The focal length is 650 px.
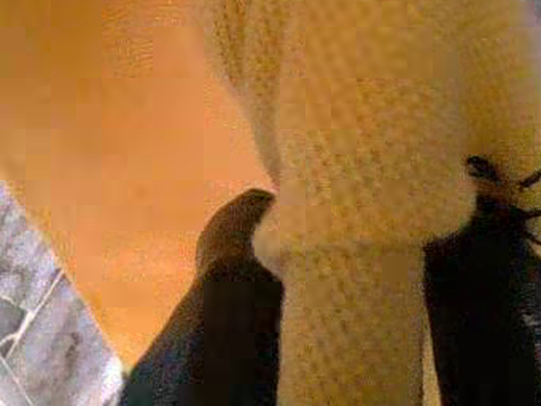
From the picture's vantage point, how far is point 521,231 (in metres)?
0.074

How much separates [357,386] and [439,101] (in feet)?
0.082

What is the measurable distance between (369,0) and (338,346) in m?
0.029

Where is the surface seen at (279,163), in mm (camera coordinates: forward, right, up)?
(61, 1, 4)

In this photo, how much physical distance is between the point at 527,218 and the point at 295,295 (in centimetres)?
3.3

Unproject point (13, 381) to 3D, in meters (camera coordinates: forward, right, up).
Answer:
(0.635, -0.246, -0.171)

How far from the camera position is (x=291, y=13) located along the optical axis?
5.7 centimetres

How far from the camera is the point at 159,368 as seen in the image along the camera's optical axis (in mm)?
64

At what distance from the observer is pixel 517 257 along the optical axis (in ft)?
0.227

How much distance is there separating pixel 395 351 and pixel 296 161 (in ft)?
0.061

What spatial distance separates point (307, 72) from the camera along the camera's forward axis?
55 millimetres

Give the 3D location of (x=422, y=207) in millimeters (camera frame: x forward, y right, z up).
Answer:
(55, 13, 0)

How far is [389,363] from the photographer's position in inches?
2.16

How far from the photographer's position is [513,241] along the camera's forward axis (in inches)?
2.83

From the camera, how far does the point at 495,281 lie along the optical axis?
67 mm

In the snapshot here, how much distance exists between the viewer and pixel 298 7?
5.6 centimetres

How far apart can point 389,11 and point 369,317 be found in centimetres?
2.6
